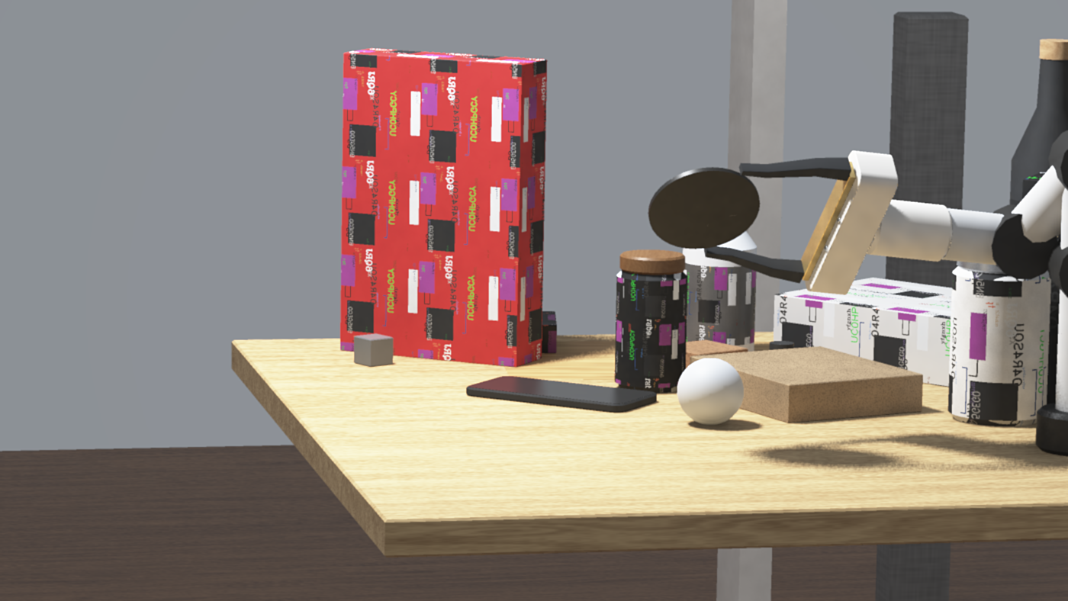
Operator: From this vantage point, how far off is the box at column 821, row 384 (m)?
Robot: 3.63
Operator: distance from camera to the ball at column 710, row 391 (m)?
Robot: 3.57
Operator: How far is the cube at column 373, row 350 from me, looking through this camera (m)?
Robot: 3.86
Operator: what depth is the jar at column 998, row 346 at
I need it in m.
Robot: 3.61
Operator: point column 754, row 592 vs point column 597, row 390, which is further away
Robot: point column 754, row 592
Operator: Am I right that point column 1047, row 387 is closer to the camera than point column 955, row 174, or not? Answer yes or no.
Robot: yes
